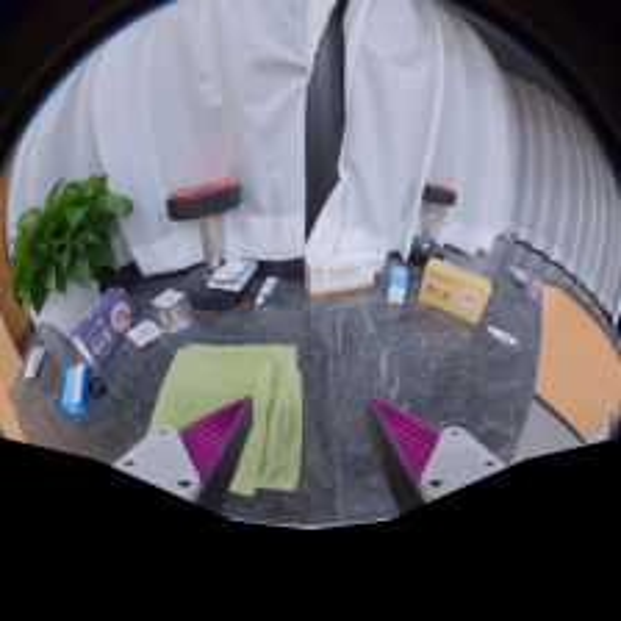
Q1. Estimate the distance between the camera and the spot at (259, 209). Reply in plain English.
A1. Relative to the camera, the spot at (259, 209) sits at a depth of 19.9 in.

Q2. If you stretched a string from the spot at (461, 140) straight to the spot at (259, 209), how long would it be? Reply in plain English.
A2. Taking depth into account, the spot at (461, 140) and the spot at (259, 209) are 27.3 in apart.

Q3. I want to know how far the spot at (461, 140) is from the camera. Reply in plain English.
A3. By my estimate, the spot at (461, 140) is 20.4 in from the camera.

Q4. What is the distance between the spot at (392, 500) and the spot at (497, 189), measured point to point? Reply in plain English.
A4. A straight line from the spot at (392, 500) to the spot at (497, 189) would be 42.1 in long.

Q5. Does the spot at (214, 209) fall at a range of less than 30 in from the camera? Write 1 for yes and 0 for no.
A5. 1

